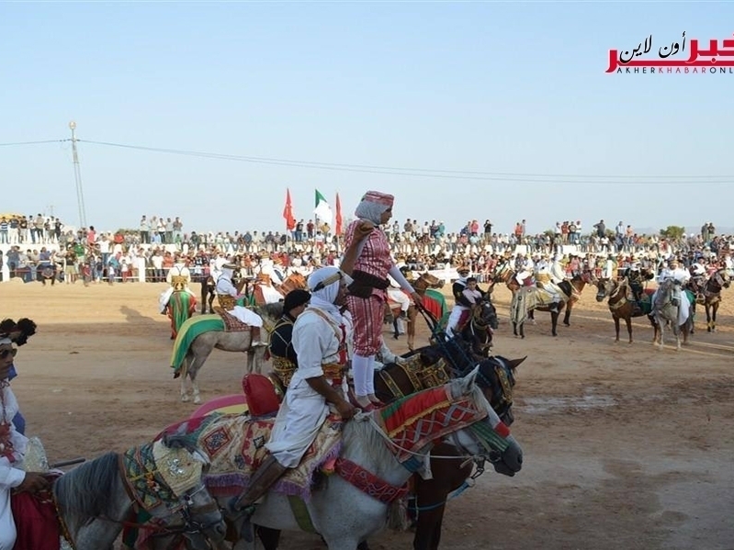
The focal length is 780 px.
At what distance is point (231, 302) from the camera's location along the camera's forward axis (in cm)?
1677

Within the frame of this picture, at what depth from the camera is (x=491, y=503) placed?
8793 mm

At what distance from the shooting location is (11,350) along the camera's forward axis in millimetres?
4712

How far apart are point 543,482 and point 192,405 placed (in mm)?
6762

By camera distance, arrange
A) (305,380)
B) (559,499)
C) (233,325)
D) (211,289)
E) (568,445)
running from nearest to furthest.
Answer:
(305,380), (559,499), (568,445), (233,325), (211,289)

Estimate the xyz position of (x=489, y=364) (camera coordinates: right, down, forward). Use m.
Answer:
(1.06, 0.77, 6.70)

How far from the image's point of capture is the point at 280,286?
2148 cm

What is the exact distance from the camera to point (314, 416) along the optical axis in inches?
222

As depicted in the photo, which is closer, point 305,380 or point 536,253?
point 305,380

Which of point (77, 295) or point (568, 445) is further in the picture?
point (77, 295)

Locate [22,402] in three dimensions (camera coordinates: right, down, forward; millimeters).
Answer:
(-6178, 2290, 13880)

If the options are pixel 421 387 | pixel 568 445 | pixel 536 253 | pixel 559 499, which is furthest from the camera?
pixel 536 253

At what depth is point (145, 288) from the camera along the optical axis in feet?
109

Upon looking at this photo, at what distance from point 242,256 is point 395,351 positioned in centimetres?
1658

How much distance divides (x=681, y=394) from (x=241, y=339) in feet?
28.2

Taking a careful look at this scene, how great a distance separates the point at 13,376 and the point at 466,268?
56.9ft

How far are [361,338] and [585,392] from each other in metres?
9.65

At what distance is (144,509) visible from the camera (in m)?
4.80

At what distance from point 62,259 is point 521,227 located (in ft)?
89.0

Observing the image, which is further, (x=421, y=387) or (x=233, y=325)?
(x=233, y=325)

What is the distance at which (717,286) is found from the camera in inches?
999

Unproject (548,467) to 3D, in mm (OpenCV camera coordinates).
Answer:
(2385, 2530, 10171)

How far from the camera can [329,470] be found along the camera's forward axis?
5.59m
